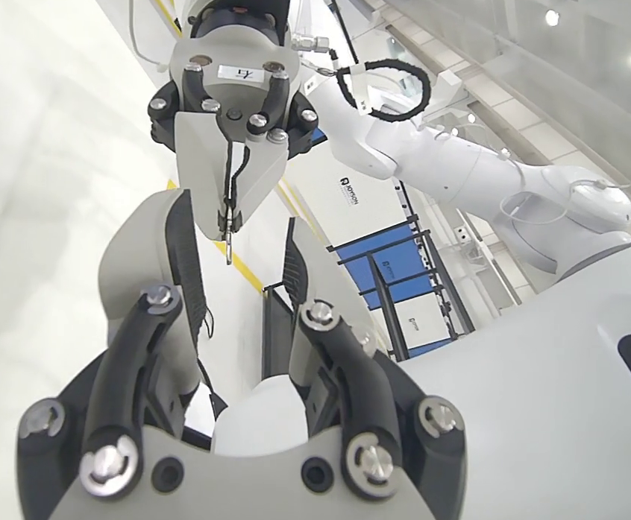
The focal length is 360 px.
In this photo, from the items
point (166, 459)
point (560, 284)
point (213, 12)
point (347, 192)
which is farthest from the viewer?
point (347, 192)

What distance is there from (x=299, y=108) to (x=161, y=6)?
117.58 inches

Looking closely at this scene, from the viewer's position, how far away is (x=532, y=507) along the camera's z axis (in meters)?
0.333

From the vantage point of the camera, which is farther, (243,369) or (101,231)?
(243,369)

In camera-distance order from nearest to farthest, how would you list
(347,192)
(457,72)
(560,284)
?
1. (560,284)
2. (347,192)
3. (457,72)

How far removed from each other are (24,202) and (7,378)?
0.143 metres

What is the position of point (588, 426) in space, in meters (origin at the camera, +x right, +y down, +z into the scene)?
(0.223, 0.137, 0.329)

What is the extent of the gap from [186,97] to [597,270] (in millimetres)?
423

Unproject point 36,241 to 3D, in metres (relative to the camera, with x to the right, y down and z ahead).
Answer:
(-0.233, -0.013, 0.262)

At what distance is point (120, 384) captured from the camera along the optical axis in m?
0.067

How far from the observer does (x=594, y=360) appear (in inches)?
13.71

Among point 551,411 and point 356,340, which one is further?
point 551,411

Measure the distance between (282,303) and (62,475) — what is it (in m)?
2.427

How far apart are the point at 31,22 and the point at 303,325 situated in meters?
0.461

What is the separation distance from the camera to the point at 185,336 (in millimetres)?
89

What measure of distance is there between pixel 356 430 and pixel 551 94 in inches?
254.12

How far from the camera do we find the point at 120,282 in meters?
0.091

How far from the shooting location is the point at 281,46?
0.716 feet

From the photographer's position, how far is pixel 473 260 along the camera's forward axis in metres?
5.092

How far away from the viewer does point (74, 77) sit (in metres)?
0.357

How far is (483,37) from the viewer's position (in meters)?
5.618

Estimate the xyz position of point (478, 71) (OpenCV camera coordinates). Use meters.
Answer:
(2.595, -3.000, 5.830)

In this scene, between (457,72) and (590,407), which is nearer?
(590,407)
